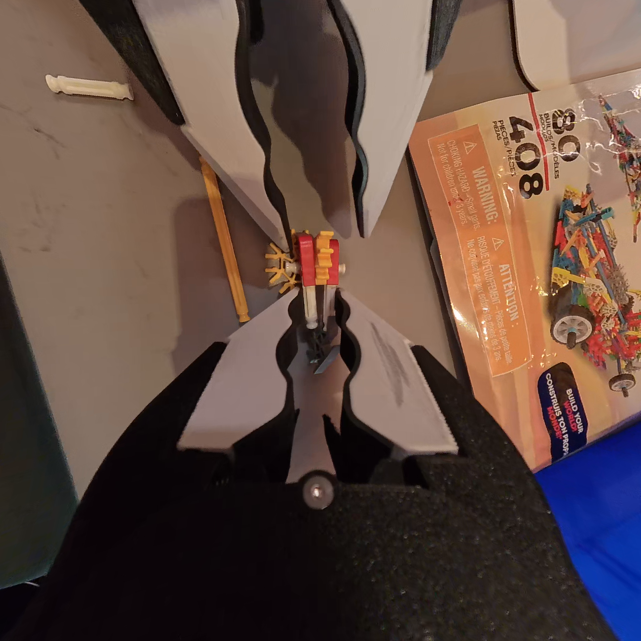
How far would I have to move to get from the spot at pixel (40, 525) to the spot at pixel (174, 7) in a straight line in inches? Return JSON.
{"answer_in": 8.4}
How far would I have to move to get from the spot at pixel (525, 309) to the spot at pixel (544, 459) in a straight line in inches? Return JSON.
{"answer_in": 4.2}
How far would I have to move to get from the spot at pixel (261, 528) to the spot at pixel (144, 97) in a straight line in inches? Return JSON.
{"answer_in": 7.3}
Are the camera and the spot at pixel (40, 525) separated by more than 3 in? Return JSON.
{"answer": true}
